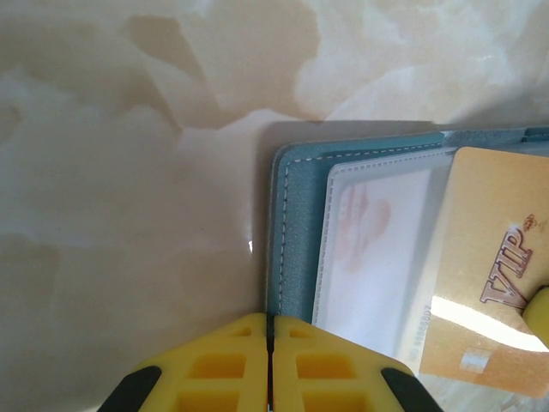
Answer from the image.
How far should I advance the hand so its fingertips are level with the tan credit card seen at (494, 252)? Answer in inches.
Approx. 1.0 in.
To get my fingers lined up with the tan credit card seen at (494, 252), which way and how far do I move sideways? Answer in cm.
Right 7.5 cm.
